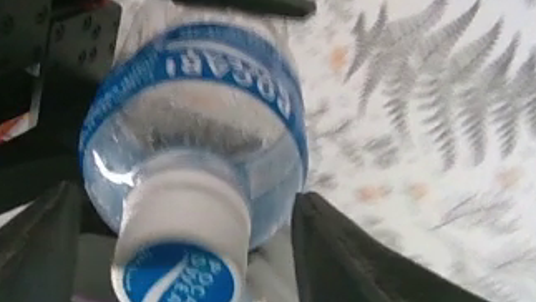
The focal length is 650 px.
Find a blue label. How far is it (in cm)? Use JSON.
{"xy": [180, 284], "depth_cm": 14.0}
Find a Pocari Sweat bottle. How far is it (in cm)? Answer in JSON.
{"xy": [194, 136], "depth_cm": 16.3}
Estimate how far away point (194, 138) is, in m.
0.163
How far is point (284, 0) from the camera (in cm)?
22.8
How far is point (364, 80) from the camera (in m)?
0.440
